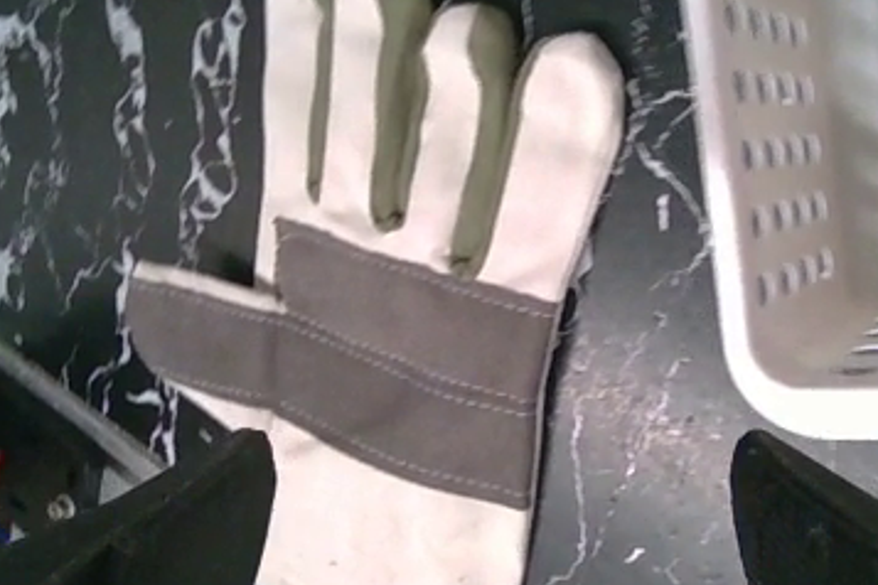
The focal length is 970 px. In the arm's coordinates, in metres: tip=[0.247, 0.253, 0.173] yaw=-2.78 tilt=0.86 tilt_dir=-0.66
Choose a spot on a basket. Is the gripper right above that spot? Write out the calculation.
Basket: at (864, 330)
Spot straight below the gripper: (788, 320)
Error right in the picture: about 0.028 m
Error up in the picture: about 0.004 m
Picture right, in the arm's axes = (cos(yaw), sin(yaw)) = (cos(-2.78), sin(-2.78)) = (-0.935, -0.354)
Picture up, in the arm's axes = (-sin(yaw), cos(yaw)) = (0.354, -0.935)
Move = error right * picture right + error up * picture up = 0.028 * (-0.935, -0.354) + 0.004 * (0.354, -0.935) = (-0.025, -0.014) m
New position = tip + move = (0.247, 0.253) + (-0.025, -0.014) = (0.222, 0.239) m
Distance to move = sqrt((-0.025)^2 + (-0.014)^2) = 0.029 m
Lined up (within 0.02 m)? 0.029 >= 0.02, so no
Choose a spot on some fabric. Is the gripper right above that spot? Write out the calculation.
Fabric: at (436, 163)
Spot straight below the gripper: (788, 320)
Error right in the picture: about -0.115 m
Error up in the picture: about 0.044 m
Picture right, in the arm's axes = (cos(yaw), sin(yaw)) = (cos(-2.78), sin(-2.78)) = (-0.935, -0.354)
Picture up, in the arm's axes = (-sin(yaw), cos(yaw)) = (0.354, -0.935)
Move = error right * picture right + error up * picture up = -0.115 * (-0.935, -0.354) + 0.044 * (0.354, -0.935) = (0.123, 0.000) m
New position = tip + move = (0.247, 0.253) + (0.123, 0.000) = (0.370, 0.253) m
Distance to move = sqrt(0.123^2 + 0.000^2) = 0.123 m
Lined up (within 0.02 m)? 0.123 >= 0.02, so no
